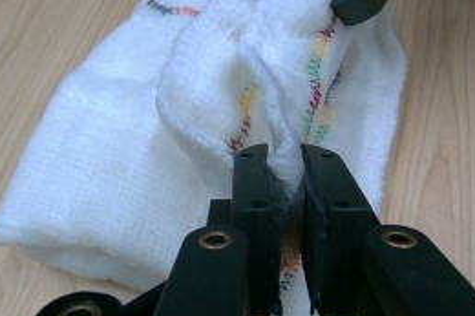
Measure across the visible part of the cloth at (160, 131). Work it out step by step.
Actual size ≈ 16.2 cm
Opposite edges: (9, 185), (400, 46)
Size in the image = √((400 − 9)² + (185 − 46)²) = 415 px
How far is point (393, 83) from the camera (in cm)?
17.0
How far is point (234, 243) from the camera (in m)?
0.07
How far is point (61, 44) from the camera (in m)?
0.20
